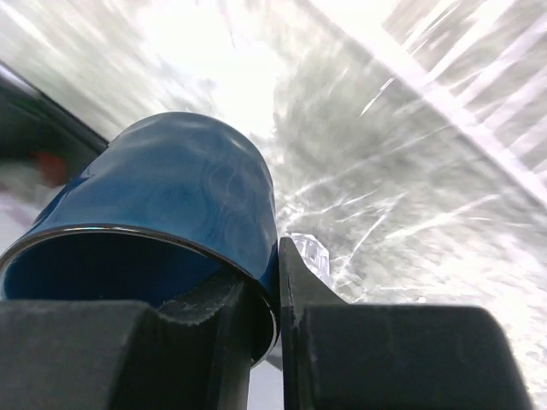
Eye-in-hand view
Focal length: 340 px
Check whether the distance from the camera to the surface at (269, 93) exceeds 68 cm. Return a boolean.
False

For this image, determine the depth of the surface at (189, 219).
9.9 cm

Can you tell how far the surface at (524, 329) is from the camera?
33.7 cm

